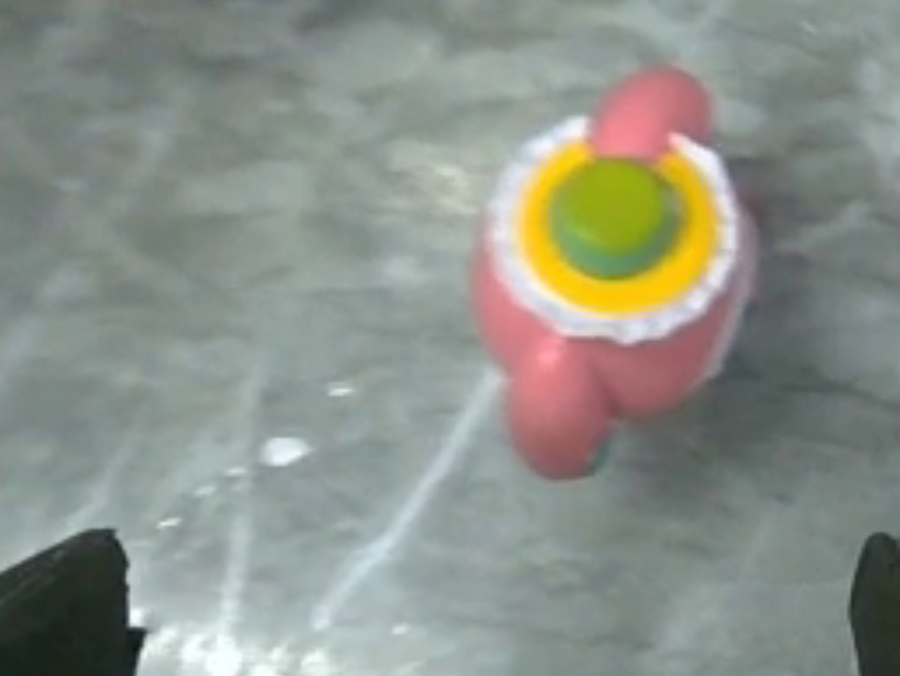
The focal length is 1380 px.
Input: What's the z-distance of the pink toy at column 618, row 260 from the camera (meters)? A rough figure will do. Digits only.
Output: 0.18
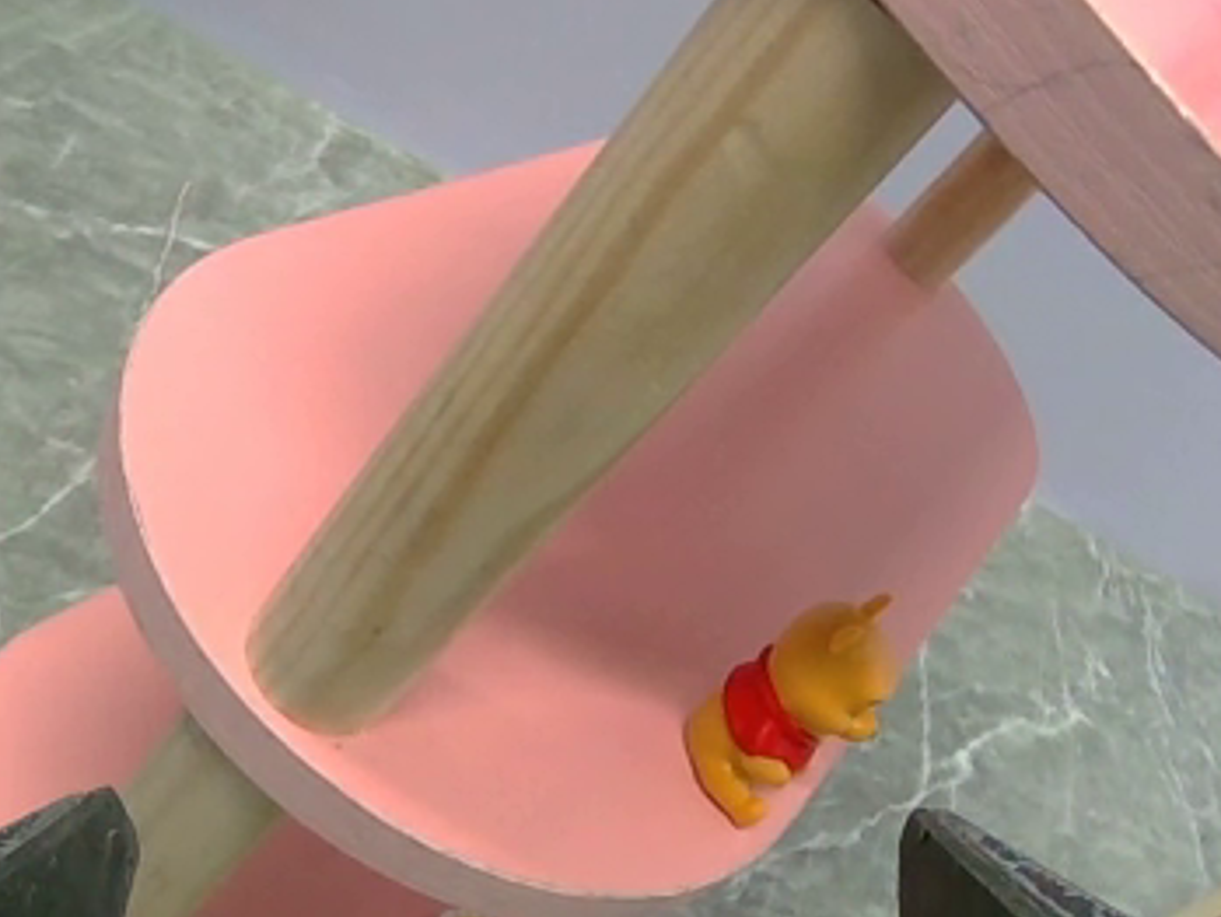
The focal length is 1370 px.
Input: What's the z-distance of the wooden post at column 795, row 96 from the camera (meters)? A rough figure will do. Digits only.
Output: 0.16
